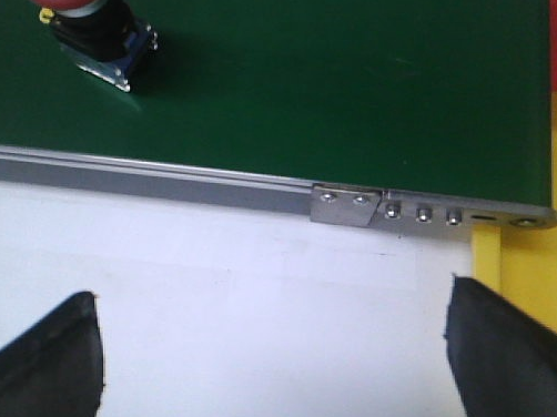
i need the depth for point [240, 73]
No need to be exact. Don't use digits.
twenty-seven centimetres
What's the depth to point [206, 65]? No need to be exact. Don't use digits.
twenty-eight centimetres
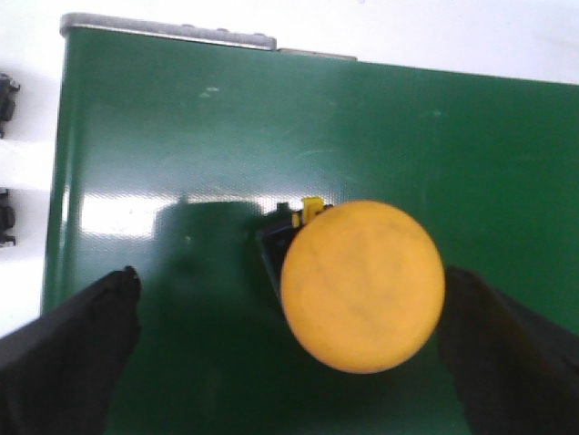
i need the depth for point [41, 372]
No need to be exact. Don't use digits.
eight centimetres
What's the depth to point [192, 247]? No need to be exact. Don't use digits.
seventeen centimetres
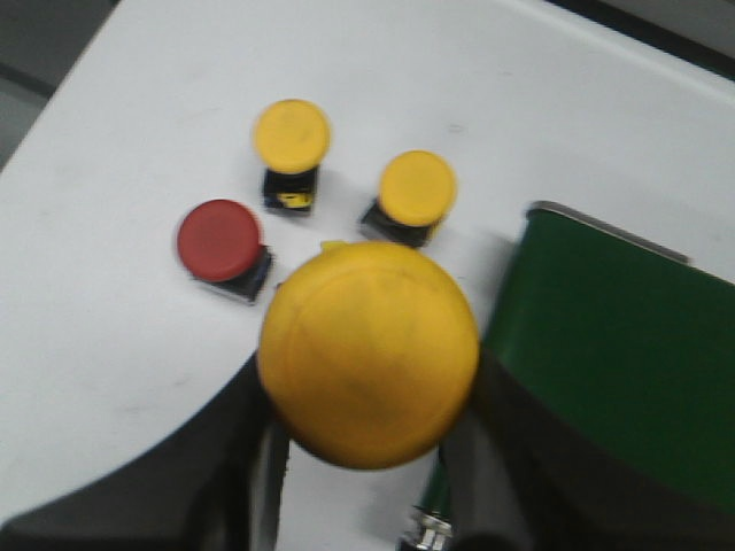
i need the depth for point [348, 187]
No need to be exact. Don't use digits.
thirty-four centimetres
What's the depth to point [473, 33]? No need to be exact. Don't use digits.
thirty-eight centimetres
